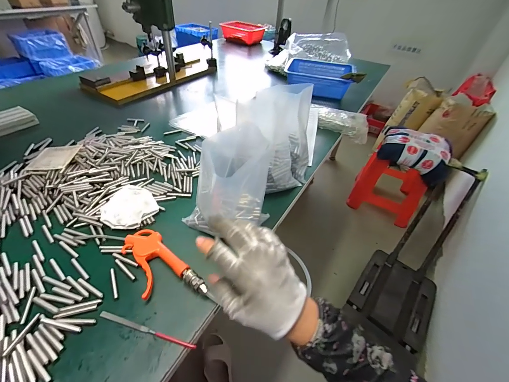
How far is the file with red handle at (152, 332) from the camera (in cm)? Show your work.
Edges: (100, 313), (195, 348)
Real size ≈ 15.0 cm
Size in pixels = √((195 - 100)² + (348 - 313)²) = 101 px
Focal length ≈ 230 px
Distance from the camera = focal length × real size / size in pixels = 230 × 15.0 / 101 = 34.2 cm
